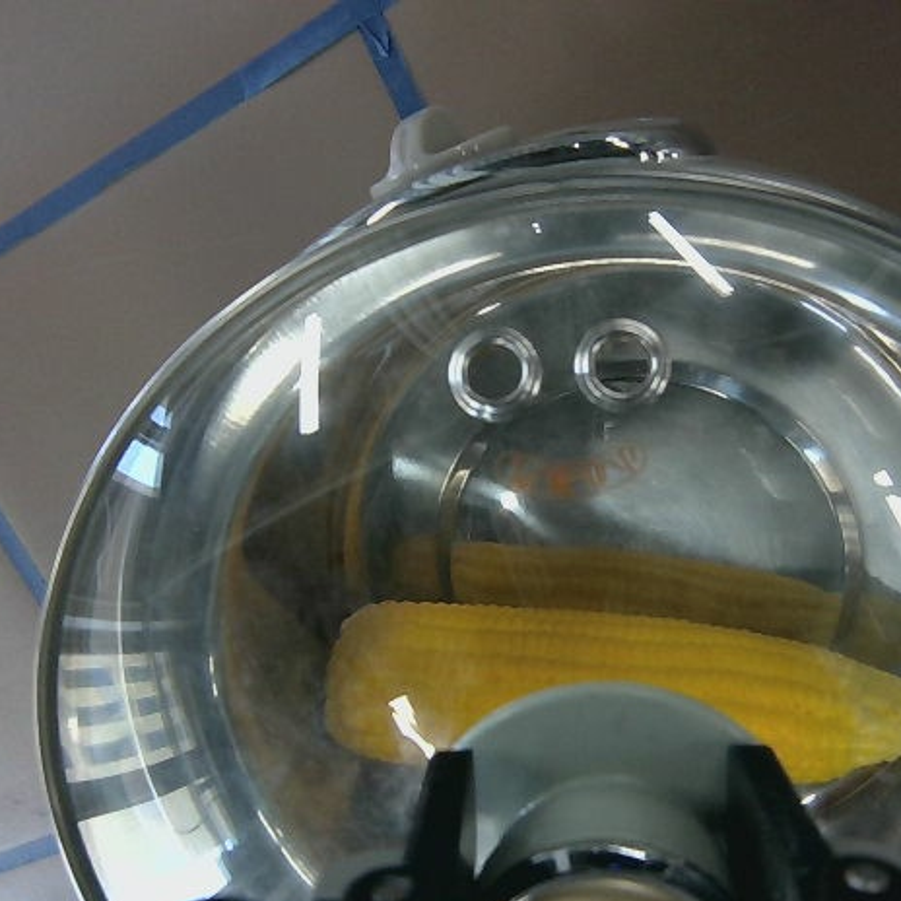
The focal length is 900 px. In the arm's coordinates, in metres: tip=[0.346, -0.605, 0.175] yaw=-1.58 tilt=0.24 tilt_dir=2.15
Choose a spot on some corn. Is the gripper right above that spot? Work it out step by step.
Corn: at (422, 670)
Going straight down, the gripper lands at: (654, 557)
Gap right in the image ~ -0.065 m
Gap up in the image ~ -0.024 m
Image right, in the arm's axes = (cos(yaw), sin(yaw)) = (cos(-1.58), sin(-1.58)) = (-0.009, -1.000)
Image up, in the arm's axes = (-sin(yaw), cos(yaw)) = (1.000, -0.009)
Move = gap right * image right + gap up * image up = -0.065 * (-0.009, -1.000) + (-0.024) * (1.000, -0.009) = (-0.023, 0.065) m
New position = tip + move = (0.346, -0.605) + (-0.023, 0.065) = (0.323, -0.540) m
Length of the move = sqrt((-0.023)**2 + 0.065**2) = 0.069 m
Lined up (within 0.02 m)? 0.069 >= 0.02, so no
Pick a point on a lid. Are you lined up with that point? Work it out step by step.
Lid: at (680, 387)
Going straight down, the gripper lands at: (654, 557)
Gap right in the image ~ 0.008 m
Gap up in the image ~ 0.057 m
Image right, in the arm's axes = (cos(yaw), sin(yaw)) = (cos(-1.58), sin(-1.58)) = (-0.009, -1.000)
Image up, in the arm's axes = (-sin(yaw), cos(yaw)) = (1.000, -0.009)
Move = gap right * image right + gap up * image up = 0.008 * (-0.009, -1.000) + 0.057 * (1.000, -0.009) = (0.057, -0.009) m
New position = tip + move = (0.346, -0.605) + (0.057, -0.009) = (0.403, -0.614) m
Length of the move = sqrt(0.057**2 + (-0.009)**2) = 0.058 m
Lined up (within 0.02 m)? 0.058 >= 0.02, so no
